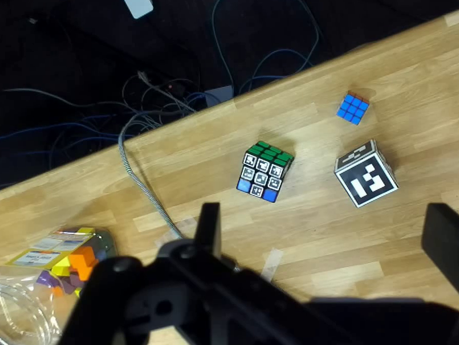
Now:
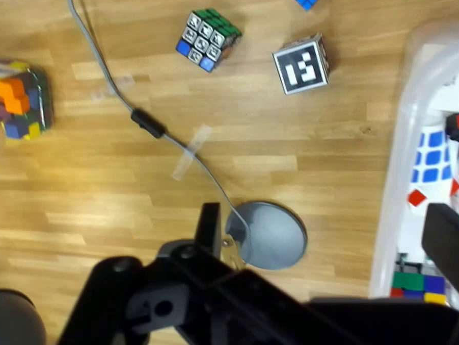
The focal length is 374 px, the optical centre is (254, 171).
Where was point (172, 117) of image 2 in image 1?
[240, 248]
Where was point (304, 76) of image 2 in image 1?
[372, 187]
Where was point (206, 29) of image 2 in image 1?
[263, 165]
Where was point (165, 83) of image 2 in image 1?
[227, 218]
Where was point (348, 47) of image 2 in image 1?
[404, 146]
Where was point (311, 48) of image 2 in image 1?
[373, 159]
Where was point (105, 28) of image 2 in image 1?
[160, 180]
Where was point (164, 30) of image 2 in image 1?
[217, 169]
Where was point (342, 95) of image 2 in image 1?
[411, 191]
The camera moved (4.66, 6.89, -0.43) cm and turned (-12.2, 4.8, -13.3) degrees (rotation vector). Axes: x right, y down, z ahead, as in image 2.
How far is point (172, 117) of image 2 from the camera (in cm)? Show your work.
Match in image 1: (240, 248)
Lens distortion: small
With the camera's turn undone = (240, 248) rotated by (12.2, -4.8, 13.3) degrees = (201, 159)
Parallax in y = 159 − 117 = 42 px
Pixels from centre = 159 − 171 = -12 px
Depth = (focal length × move down − pixels from centre × move ahead) / parallax = (374 × 6.89 − (-12) × (-0.43)) / 42 = (2576.86 − 5.16) / 42 = 2571.7 / 42 = 61.2 cm
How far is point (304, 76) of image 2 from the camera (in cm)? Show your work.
Match in image 1: (372, 187)
Lens distortion: small
With the camera's turn undone = (372, 187) rotated by (12.2, -4.8, 13.3) degrees = (342, 131)
Parallax in y = 131 − 76 = 55 px
Pixels from centre = 131 − 171 = -40 px
Depth = (focal length × move down − pixels from centre × move ahead) / parallax = (374 × 6.89 − (-40) × (-0.43)) / 55 = (2576.86 − 17.2) / 55 = 2559.66 / 55 = 46.5 cm
